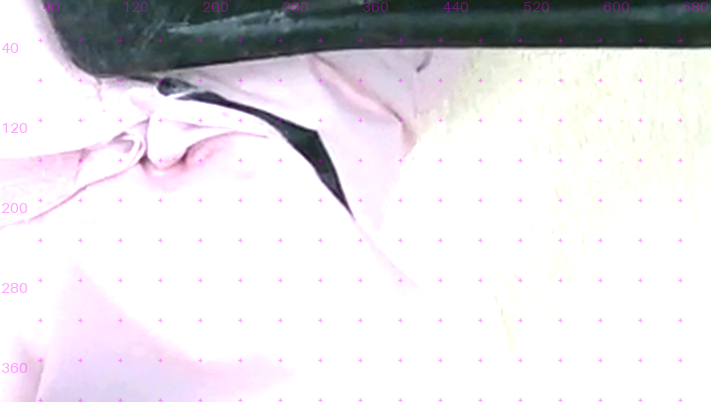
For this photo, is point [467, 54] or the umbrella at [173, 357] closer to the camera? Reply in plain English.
The umbrella at [173, 357], I think.

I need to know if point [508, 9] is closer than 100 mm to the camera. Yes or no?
yes

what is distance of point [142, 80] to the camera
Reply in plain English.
Looks like 92 mm.

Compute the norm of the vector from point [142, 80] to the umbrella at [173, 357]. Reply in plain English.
Around 29 mm, point to point.

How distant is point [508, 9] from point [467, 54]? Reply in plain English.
That's roughly 90 mm.

